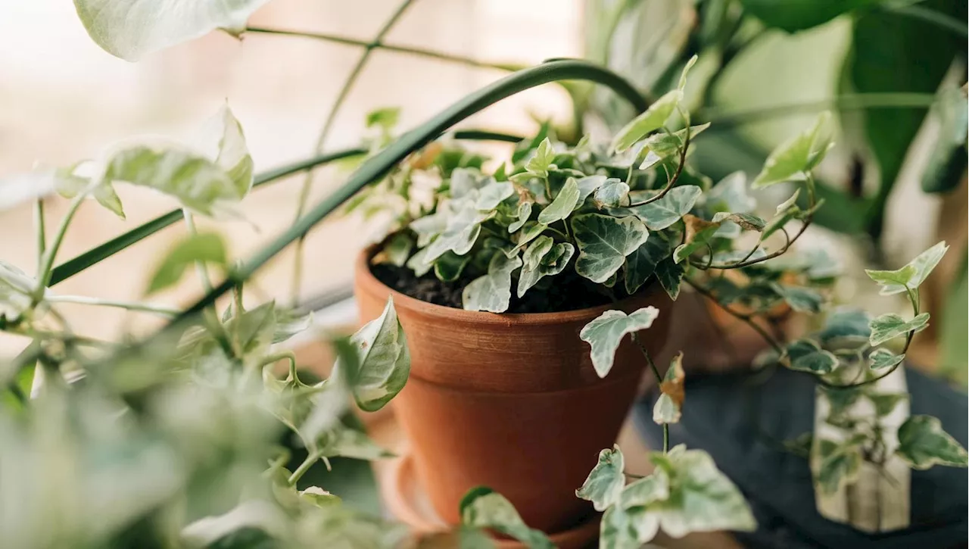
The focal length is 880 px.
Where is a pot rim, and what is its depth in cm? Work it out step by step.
Location: (480, 315)
Endpoints: (357, 283), (654, 292)
Size in the image = sqrt((654 - 357)^2 + (292 - 283)^2) = 297 px
True size: about 12.4 cm
Depth = focal length * true size / size in the image = 880 * 12.4 / 297 = 36.7 cm
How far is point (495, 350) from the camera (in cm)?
37.0
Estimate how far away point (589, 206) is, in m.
0.37
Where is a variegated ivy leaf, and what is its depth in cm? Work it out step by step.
Location: (380, 360)
Endpoints: (370, 410), (391, 297)
Size in the image = sqrt((391 - 370)^2 + (410 - 297)^2) = 115 px
True size: about 4.3 cm
Depth = focal length * true size / size in the image = 880 * 4.3 / 115 = 32.9 cm
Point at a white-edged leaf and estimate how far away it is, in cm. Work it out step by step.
Location: (613, 334)
Endpoints: (590, 353), (651, 306)
Size in the image = sqrt((651 - 590)^2 + (353 - 306)^2) = 77 px
True size: about 2.9 cm
Depth = focal length * true size / size in the image = 880 * 2.9 / 77 = 33.1 cm
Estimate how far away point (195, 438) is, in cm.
25.1
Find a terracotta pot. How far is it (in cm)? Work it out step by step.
Location: (509, 400)
Endpoints: (360, 318), (616, 435)
Size in the image = sqrt((616 - 360)^2 + (435 - 318)^2) = 281 px
True size: about 12.6 cm
Depth = focal length * true size / size in the image = 880 * 12.6 / 281 = 39.5 cm
